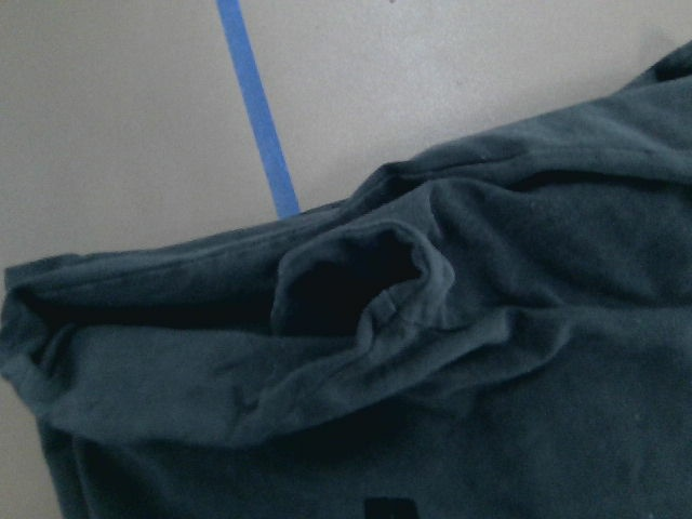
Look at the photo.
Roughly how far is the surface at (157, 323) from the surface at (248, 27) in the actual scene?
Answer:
13.9 cm.
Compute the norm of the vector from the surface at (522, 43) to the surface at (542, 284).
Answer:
11.2 cm.
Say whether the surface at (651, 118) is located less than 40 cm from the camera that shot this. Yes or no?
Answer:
Yes.
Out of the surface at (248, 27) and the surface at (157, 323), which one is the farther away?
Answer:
The surface at (248, 27).
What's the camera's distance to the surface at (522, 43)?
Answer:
22.8 cm.
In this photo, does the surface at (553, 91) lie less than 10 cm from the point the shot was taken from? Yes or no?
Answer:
No.
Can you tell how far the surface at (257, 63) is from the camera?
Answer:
22.6 cm.
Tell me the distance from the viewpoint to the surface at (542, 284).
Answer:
20.1 cm.
